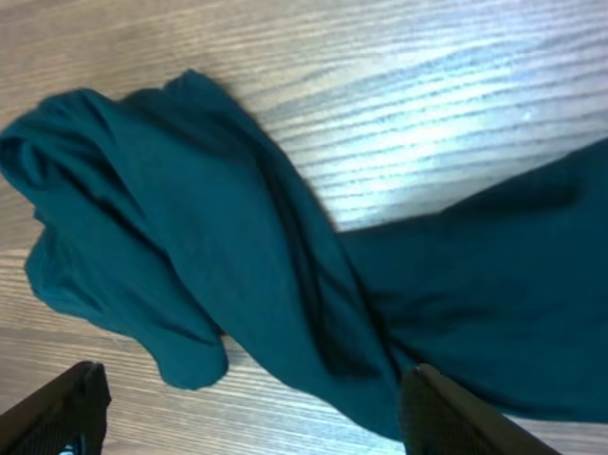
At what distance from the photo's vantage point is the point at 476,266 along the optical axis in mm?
286

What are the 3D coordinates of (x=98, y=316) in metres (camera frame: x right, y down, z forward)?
(-0.163, 0.071, 0.354)

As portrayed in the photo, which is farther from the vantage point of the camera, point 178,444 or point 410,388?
point 178,444

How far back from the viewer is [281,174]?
0.31 m

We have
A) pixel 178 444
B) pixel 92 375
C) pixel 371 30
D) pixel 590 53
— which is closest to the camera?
pixel 92 375

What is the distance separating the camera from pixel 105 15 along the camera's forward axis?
34.1cm

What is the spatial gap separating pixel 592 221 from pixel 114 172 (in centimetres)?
26.9

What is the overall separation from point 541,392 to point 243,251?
187 millimetres

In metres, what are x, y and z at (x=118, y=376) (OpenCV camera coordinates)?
(-0.156, 0.126, 0.379)

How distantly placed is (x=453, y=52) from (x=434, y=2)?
0.104 ft

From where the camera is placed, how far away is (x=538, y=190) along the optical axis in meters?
0.27

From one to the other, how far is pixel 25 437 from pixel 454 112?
0.903ft

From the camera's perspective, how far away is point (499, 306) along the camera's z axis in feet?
0.93

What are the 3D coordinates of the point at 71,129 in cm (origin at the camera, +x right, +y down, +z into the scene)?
(-14.3, -6.0, 27.0)

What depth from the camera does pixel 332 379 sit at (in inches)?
11.22

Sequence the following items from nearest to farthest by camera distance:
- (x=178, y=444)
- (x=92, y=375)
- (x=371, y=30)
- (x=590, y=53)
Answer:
(x=92, y=375) < (x=590, y=53) < (x=371, y=30) < (x=178, y=444)

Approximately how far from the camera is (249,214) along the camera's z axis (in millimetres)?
275

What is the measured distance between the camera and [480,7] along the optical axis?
274 mm

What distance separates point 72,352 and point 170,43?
0.27m

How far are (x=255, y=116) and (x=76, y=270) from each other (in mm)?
173

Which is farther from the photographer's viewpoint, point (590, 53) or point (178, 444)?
point (178, 444)

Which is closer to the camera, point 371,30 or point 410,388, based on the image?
point 410,388

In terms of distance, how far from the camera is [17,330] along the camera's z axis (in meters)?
0.41
